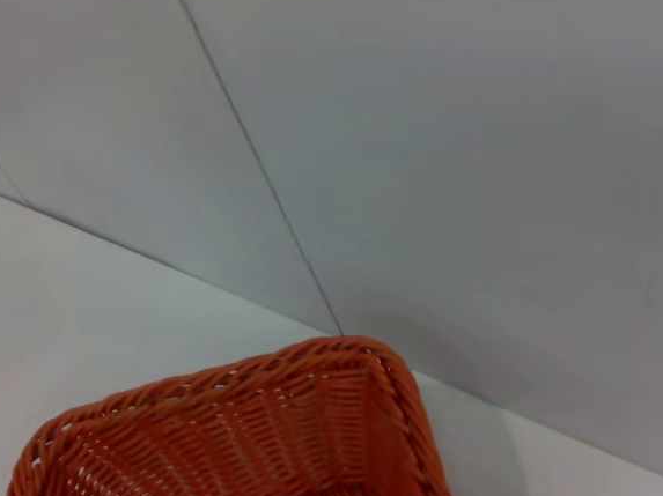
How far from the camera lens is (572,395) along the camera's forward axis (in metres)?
0.35

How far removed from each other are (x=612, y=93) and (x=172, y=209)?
0.34 meters

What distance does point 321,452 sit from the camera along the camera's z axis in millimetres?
376

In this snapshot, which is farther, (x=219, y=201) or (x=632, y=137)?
(x=219, y=201)

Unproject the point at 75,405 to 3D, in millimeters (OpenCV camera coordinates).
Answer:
(-182, 112, 506)

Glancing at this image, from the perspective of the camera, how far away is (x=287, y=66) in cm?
28.7

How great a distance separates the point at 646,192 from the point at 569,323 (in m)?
0.10

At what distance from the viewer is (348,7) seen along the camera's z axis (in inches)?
9.45

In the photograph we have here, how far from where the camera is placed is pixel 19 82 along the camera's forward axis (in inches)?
18.95

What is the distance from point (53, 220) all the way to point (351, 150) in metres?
0.47

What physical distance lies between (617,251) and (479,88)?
8.0 centimetres

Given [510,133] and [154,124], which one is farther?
[154,124]

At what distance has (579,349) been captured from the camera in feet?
1.04

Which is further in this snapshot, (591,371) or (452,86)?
(591,371)

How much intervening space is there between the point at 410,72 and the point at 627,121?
7.6cm

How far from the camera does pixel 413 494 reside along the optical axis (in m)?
0.30

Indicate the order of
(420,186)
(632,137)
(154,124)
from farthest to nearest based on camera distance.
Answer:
(154,124) → (420,186) → (632,137)

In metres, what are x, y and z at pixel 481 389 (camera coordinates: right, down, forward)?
(0.087, 0.082, 0.406)

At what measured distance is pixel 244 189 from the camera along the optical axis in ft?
1.31

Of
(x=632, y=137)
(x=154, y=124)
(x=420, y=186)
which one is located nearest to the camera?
(x=632, y=137)

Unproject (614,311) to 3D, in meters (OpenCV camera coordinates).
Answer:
(0.114, 0.026, 0.281)

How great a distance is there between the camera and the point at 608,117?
0.689 feet

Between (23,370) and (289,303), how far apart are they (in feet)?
0.73
